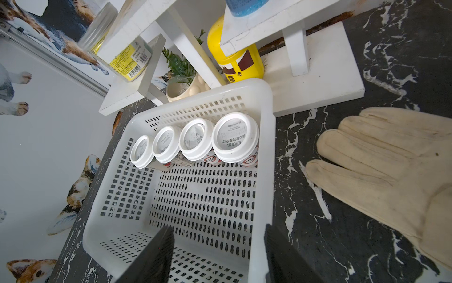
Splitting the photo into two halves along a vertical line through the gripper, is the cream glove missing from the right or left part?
left

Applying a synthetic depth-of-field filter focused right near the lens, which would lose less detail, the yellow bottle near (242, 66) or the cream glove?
the cream glove

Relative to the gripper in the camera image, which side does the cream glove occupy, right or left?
right

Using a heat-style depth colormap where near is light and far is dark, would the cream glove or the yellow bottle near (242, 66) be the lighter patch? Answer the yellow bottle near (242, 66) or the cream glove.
the cream glove

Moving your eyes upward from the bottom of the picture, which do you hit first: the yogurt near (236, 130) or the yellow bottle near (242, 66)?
the yogurt

